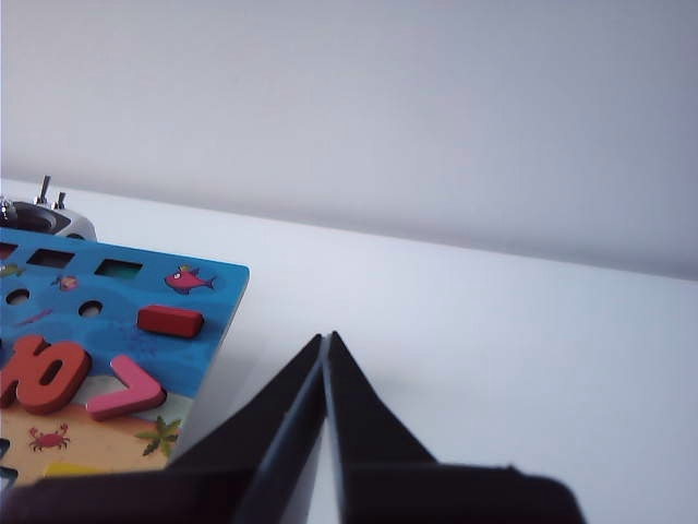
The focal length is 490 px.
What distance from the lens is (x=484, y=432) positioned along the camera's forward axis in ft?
0.966

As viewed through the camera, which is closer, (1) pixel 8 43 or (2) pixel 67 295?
(2) pixel 67 295

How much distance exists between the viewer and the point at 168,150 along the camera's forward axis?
59.9 cm

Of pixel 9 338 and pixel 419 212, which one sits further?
pixel 419 212

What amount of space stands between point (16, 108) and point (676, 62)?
73.6 centimetres

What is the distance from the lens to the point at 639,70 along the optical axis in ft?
1.602

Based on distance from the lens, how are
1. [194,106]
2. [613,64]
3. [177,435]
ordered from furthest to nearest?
1. [194,106]
2. [613,64]
3. [177,435]

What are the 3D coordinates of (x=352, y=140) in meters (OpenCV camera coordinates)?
(-0.003, -0.135, 0.560)

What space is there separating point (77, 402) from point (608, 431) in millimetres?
299

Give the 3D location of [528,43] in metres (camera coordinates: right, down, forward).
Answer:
(0.171, -0.214, 0.493)

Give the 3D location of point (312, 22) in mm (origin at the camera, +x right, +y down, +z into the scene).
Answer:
(-44, -245, 513)

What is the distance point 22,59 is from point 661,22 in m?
0.687

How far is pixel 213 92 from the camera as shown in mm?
560

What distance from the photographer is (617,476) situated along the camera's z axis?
27.3 centimetres

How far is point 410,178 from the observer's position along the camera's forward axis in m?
0.568

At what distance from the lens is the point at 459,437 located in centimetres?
29.0

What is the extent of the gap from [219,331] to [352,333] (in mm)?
124

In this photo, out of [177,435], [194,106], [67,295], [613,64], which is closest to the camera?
[177,435]

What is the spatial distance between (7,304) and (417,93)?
1.355 ft

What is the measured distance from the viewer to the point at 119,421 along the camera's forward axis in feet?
0.783

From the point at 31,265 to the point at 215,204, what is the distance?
12.68 inches

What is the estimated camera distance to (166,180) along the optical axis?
61.6 cm

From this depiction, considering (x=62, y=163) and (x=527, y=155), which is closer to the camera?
(x=527, y=155)
